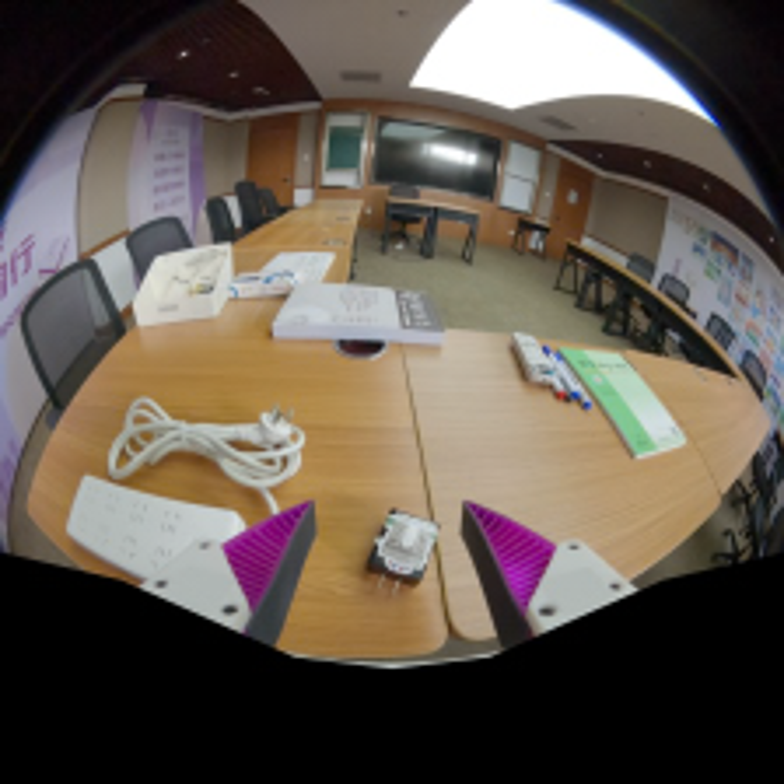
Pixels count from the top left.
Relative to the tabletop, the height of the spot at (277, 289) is 0.8 inches.
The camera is 10.0 inches above the tabletop.
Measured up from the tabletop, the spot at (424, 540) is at 1.1 inches.
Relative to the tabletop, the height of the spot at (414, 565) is 1.1 inches.
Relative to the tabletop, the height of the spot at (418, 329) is 1.0 inches.
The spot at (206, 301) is 1.4 inches above the tabletop.
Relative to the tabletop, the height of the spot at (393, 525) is 1.1 inches.
